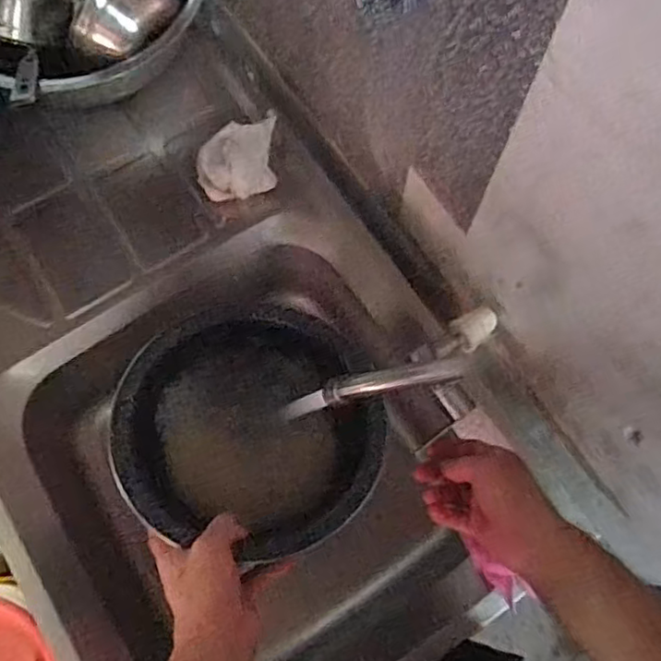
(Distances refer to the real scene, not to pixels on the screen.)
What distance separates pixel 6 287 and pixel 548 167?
2.007ft

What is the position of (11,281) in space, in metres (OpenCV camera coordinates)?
(-0.372, -0.058, 0.751)

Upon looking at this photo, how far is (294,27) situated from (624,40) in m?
0.467

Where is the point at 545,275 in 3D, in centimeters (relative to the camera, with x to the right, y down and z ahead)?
(17.8, -4.6, 53.4)

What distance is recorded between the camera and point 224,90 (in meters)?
0.838

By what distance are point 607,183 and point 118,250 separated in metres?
0.555

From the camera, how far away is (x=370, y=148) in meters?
0.704

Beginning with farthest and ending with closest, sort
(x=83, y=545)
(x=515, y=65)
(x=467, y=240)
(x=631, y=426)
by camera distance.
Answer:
(x=83, y=545) → (x=467, y=240) → (x=631, y=426) → (x=515, y=65)

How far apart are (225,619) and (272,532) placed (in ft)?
0.592

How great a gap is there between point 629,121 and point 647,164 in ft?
0.088

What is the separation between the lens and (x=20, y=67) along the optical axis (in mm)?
720

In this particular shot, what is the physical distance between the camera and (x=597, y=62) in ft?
1.182

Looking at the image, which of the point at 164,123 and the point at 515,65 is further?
the point at 164,123

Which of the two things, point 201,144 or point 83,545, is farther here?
point 201,144

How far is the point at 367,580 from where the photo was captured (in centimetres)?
81.0

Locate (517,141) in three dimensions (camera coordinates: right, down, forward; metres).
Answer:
(0.135, -0.136, 0.466)

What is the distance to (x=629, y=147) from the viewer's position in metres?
0.373

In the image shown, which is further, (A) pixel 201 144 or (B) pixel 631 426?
(A) pixel 201 144

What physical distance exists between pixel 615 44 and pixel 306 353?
41.1 cm

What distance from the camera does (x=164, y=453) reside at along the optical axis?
623mm

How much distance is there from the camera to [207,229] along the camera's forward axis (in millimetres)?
773

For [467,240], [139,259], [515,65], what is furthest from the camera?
[139,259]

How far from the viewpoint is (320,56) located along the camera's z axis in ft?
2.289
